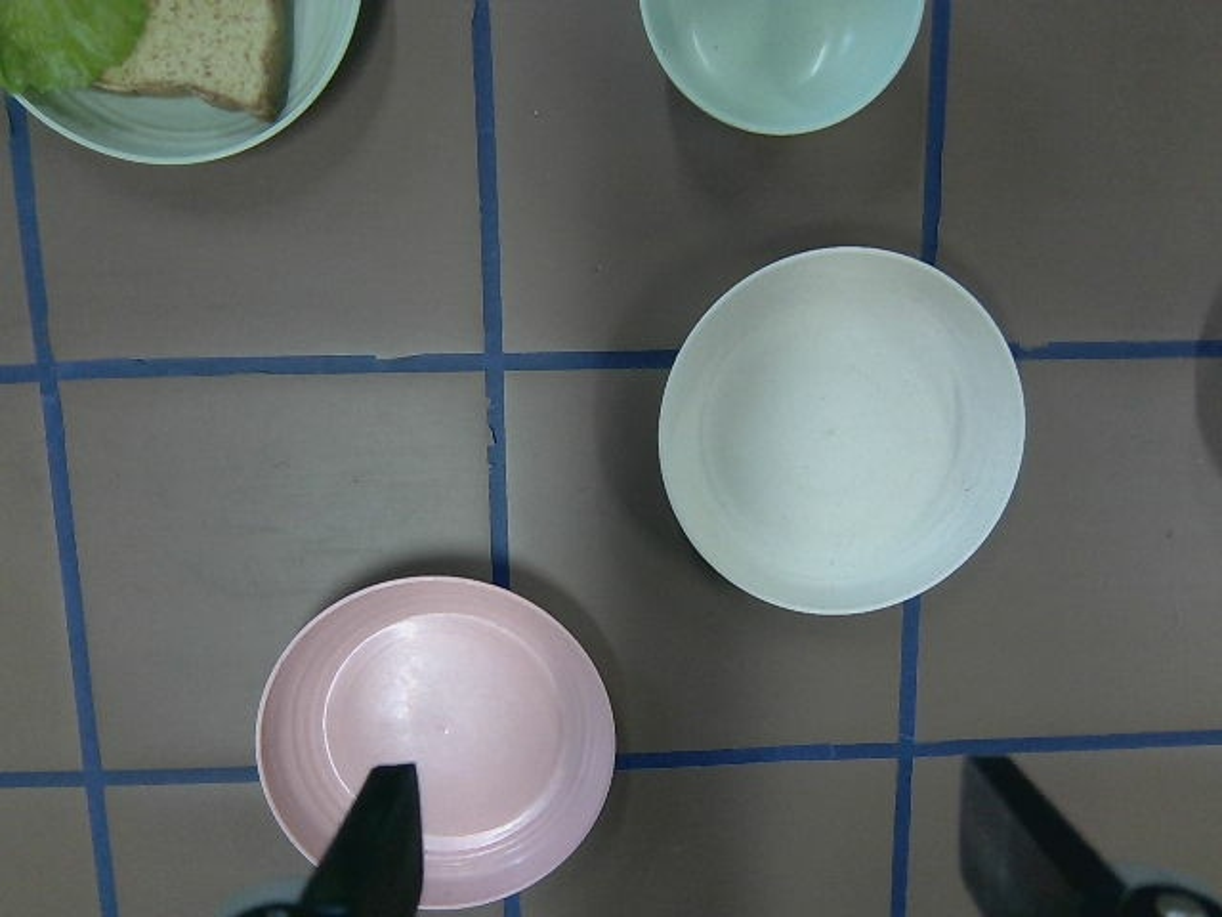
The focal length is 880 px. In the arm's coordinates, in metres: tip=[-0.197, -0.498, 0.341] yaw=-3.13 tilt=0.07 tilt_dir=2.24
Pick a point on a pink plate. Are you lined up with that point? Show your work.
Pink plate: pixel (443, 673)
Going straight down, the gripper lands at: (612, 464)
Error right in the picture ≈ -0.102 m
Error up in the picture ≈ -0.125 m
Picture right, in the arm's axes = (cos(yaw), sin(yaw)) = (cos(-3.13), sin(-3.13)) = (-1.000, -0.012)
Picture up, in the arm's axes = (-sin(yaw), cos(yaw)) = (0.012, -1.000)
Move = error right × picture right + error up × picture up = -0.102 × (-1.000, -0.012) + (-0.125) × (0.012, -1.000) = (0.100, 0.126) m
New position = tip + move = (-0.197, -0.498) + (0.100, 0.126) = (-0.097, -0.372) m
Length of the move = √(0.100² + 0.126²) = 0.161 m
Lined up (within 0.02 m)? 0.161 ≥ 0.02, so no
